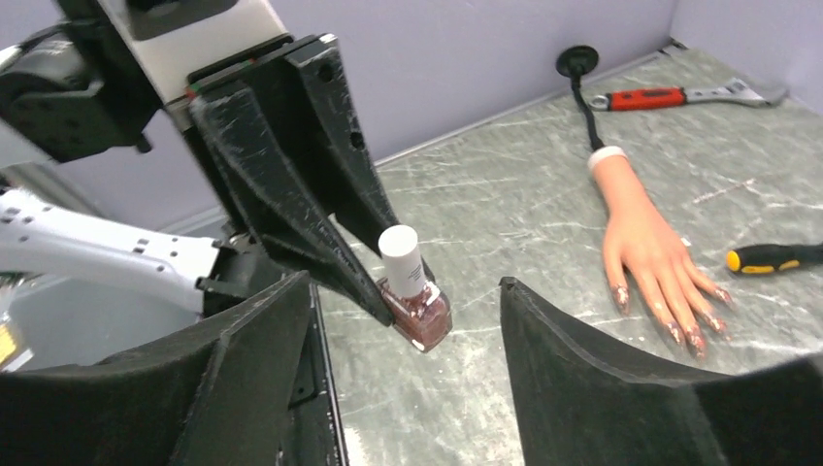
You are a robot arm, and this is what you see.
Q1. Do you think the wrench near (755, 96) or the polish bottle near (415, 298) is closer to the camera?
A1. That's the polish bottle.

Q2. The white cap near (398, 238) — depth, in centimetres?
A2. It's roughly 16.9 cm from the lens.

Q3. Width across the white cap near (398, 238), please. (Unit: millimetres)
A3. Roughly 15 mm.

